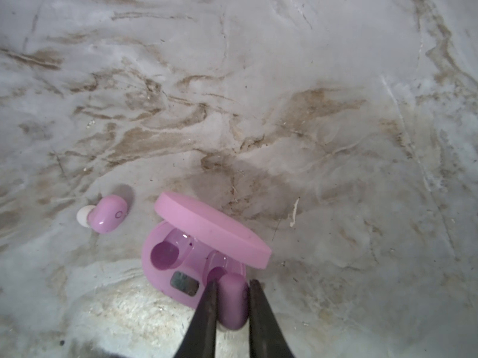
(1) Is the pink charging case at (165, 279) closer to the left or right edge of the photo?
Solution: left
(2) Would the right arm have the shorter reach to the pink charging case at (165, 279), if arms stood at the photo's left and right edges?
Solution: no
